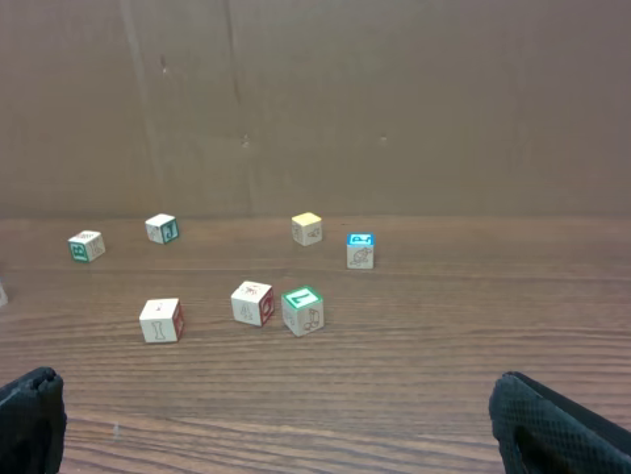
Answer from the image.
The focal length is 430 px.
**how far is the spot at [462, 387] from the spot at [235, 132] in real life
No need to be exact. Reply in plain English.**
0.44 m

**Which has the larger distance to the camera, the spot at [489, 353] or the spot at [235, 132]? Reply in plain English.**
Looks like the spot at [235, 132].

**Tell me how far into the scene the spot at [96, 238] sits, measured from the camera. No need to be exact. Reply in plain English.**
The spot at [96, 238] sits about 0.55 m away.

**distance from camera to the spot at [462, 387]? No need to be exact. Reply in plain English.**
I'd say 0.33 m.

